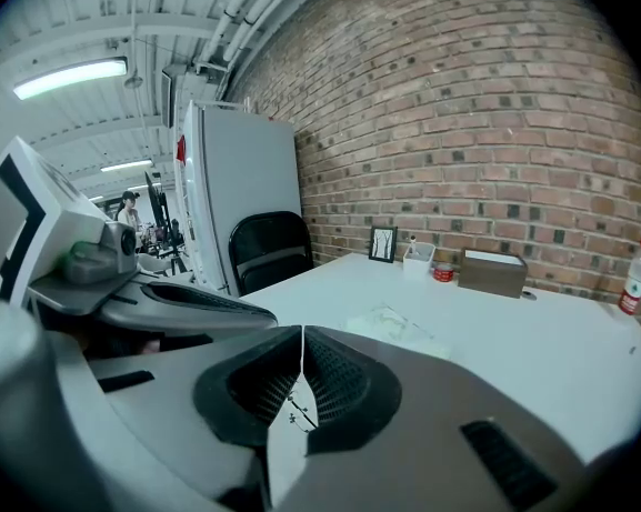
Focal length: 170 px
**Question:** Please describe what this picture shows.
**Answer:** A wide-angle view past a grey and black gripper shows a white table with several small items on it against a brick wall, with a black chair, a tall pale cabinet and a person in the background.

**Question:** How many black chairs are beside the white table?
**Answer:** One.

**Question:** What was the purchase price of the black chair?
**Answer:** The photo cannot show that.

**Question:** From where this photo was taken, how far away is pixel (361, 248)? Round it.
**Answer:** It's 32 inches away.

**Question:** Can you tell if pixel (278, 149) is more than 20 inches away from the camera?
**Answer:** Yes.

**Question:** Looking at this photo, what's the depth of the spot at (399, 325)? Round it.
**Answer:** The depth is 10 inches.

